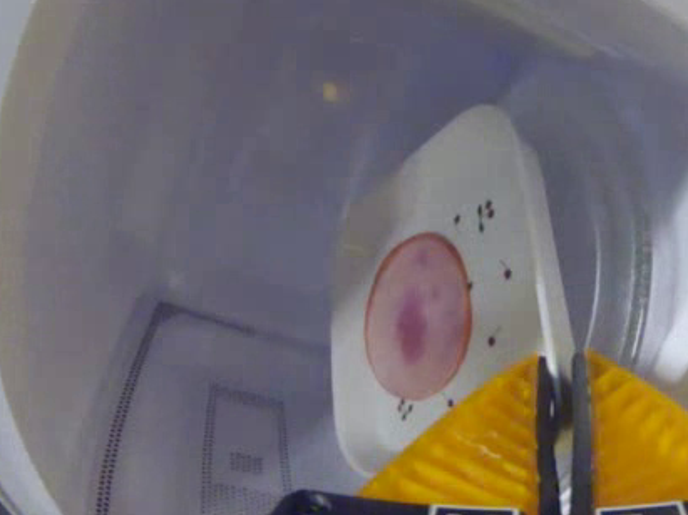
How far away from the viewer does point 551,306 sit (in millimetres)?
143

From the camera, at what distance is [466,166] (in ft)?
0.66

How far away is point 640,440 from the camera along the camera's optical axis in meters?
0.09

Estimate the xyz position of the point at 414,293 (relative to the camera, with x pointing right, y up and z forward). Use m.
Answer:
(0.029, -0.017, 0.228)

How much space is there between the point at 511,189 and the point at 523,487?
0.380 feet

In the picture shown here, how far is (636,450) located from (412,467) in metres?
0.04

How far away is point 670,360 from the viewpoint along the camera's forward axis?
0.14m

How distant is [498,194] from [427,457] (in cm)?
11.2

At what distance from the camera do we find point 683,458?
81mm

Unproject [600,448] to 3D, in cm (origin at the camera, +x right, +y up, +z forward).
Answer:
(4.6, -4.6, 9.3)

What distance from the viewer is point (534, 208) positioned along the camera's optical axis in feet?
0.52

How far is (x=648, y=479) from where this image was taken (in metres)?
0.08

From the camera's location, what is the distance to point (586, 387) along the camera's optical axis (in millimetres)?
116

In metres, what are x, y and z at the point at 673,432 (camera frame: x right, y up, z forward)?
(0.062, -0.045, 0.091)

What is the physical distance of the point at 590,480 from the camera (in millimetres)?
83
